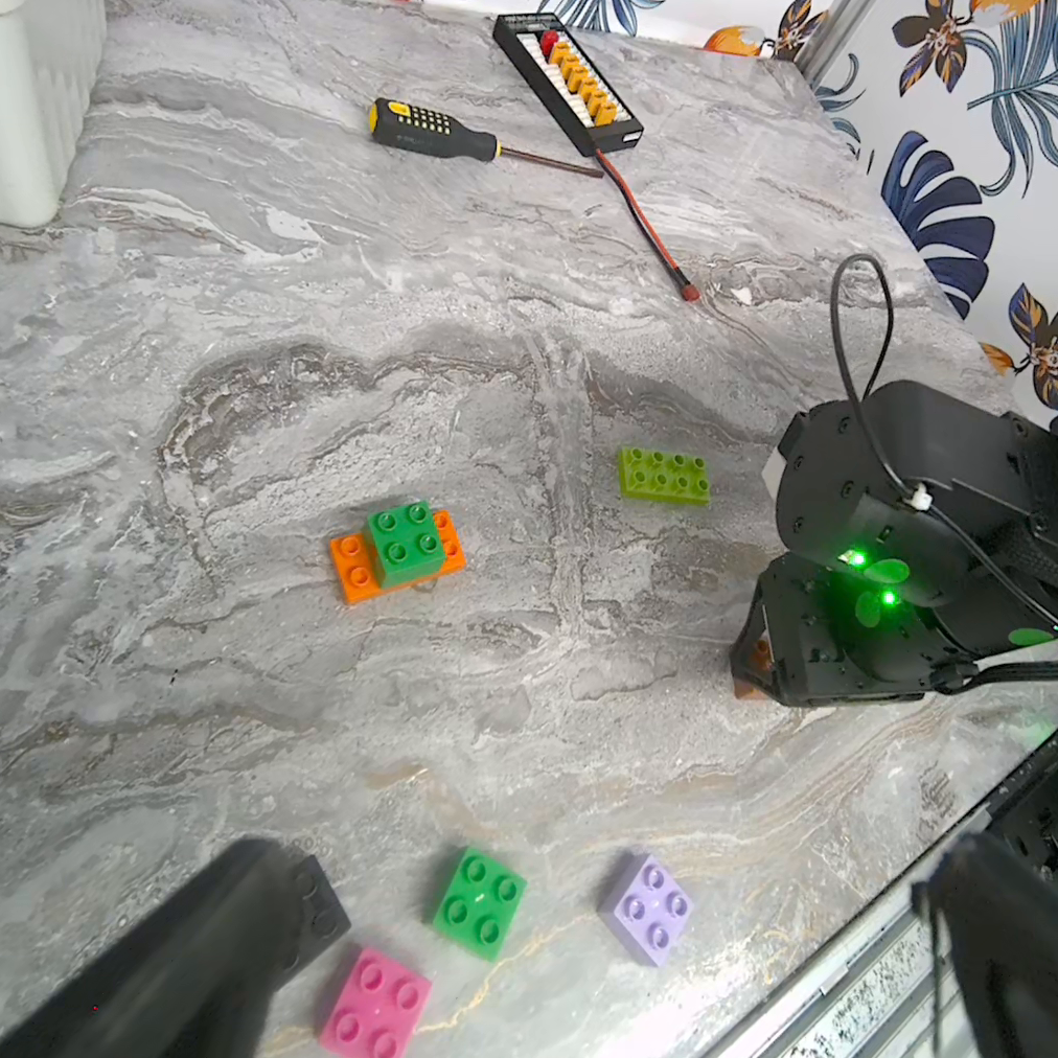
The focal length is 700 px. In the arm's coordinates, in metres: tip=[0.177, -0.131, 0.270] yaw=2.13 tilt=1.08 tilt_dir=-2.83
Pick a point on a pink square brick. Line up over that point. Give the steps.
Pink square brick: pixel (386, 995)
Spot straight below the gripper: (357, 928)
Gap right in the image ≈ 0.013 m
Gap up in the image ≈ -0.022 m
Image right, in the arm's axes = (cos(yaw), sin(yaw)) = (cos(2.13), sin(2.13)) = (-0.531, 0.848)
Image up, in the arm's axes = (-sin(yaw), cos(yaw)) = (-0.848, -0.531)
Move = gap right × image right + gap up × image up = 0.013 × (-0.531, 0.848) + (-0.022) × (-0.848, -0.531) = (0.012, 0.023) m
New position = tip + move = (0.177, -0.131) + (0.012, 0.023) = (0.189, -0.108) m
Distance to move = √(0.012² + 0.023²) = 0.026 m
Lined up before the move (within 0.02 m)? 0.026 ≥ 0.02, so no
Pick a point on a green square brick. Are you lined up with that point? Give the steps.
Green square brick: pixel (483, 895)
Spot straight below the gripper: (357, 928)
Gap right in the image ≈ 0.048 m
Gap up in the image ≈ 0.011 m
Image right, in the arm's axes = (cos(yaw), sin(yaw)) = (cos(2.13), sin(2.13)) = (-0.531, 0.848)
Image up, in the arm's axes = (-sin(yaw), cos(yaw)) = (-0.848, -0.531)
Move = gap right × image right + gap up × image up = 0.048 × (-0.531, 0.848) + 0.011 × (-0.848, -0.531) = (-0.035, 0.035) m
New position = tip + move = (0.177, -0.131) + (-0.035, 0.035) = (0.142, -0.096) m
Distance to move = √((-0.035)² + 0.035²) = 0.049 m
Lined up (within 0.02 m)? 0.049 ≥ 0.02, so no
